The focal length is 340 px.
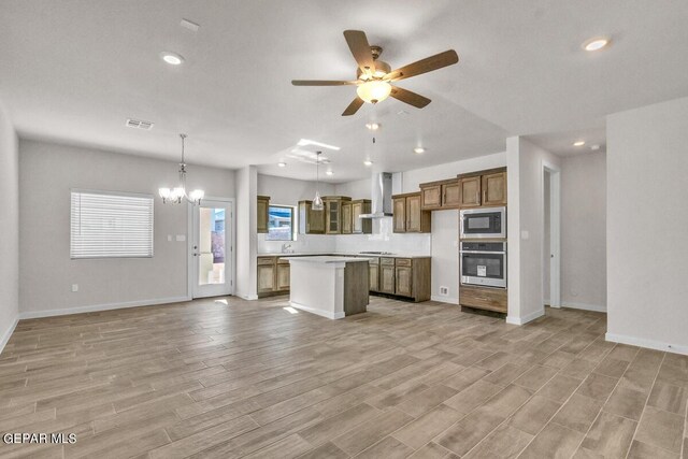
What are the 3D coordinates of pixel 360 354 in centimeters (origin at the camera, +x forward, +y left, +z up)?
(376, -19, -139)

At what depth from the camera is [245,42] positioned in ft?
8.73

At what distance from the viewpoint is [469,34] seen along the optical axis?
2.55m

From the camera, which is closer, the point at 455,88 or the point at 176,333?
the point at 455,88

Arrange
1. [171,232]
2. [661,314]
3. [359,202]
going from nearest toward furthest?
[661,314]
[171,232]
[359,202]

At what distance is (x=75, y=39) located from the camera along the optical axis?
104 inches

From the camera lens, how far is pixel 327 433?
2.24 m

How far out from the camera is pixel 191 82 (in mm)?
3365

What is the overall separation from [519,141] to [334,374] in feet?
14.0

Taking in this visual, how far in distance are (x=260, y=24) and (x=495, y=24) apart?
1690 mm

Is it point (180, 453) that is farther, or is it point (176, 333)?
point (176, 333)

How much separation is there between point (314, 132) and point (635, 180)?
4.11 meters

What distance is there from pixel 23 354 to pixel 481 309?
6201mm

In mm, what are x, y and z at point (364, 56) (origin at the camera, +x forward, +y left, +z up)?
(2338, -146, 1204)

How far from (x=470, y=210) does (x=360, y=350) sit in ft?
10.8

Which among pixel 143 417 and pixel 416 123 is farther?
pixel 416 123

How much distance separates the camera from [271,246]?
8.34m

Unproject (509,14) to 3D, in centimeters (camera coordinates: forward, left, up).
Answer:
(232, -114, 148)

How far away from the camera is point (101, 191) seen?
19.7ft

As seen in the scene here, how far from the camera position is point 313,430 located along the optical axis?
2.27 metres

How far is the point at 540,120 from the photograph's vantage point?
4.38m

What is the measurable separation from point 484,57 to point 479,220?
3.28 metres

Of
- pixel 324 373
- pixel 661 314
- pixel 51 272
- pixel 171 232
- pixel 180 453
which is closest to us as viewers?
pixel 180 453
